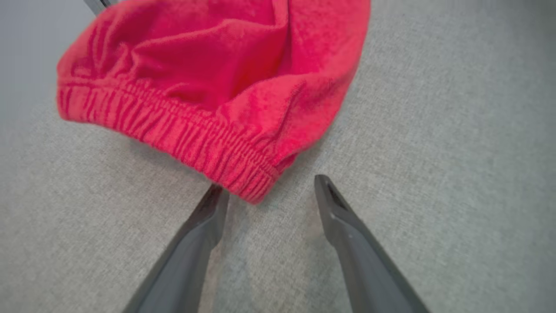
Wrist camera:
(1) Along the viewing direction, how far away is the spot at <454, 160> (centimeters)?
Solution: roughly 11.6 centimeters
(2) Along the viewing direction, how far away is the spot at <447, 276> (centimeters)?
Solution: roughly 9.4 centimeters
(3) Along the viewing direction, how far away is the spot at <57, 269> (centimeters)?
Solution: roughly 10.8 centimeters
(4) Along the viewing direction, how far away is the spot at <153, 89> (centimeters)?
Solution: roughly 7.9 centimeters
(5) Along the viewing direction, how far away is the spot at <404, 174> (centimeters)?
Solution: roughly 11.4 centimeters
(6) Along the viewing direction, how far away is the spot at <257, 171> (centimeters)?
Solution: roughly 8.5 centimeters
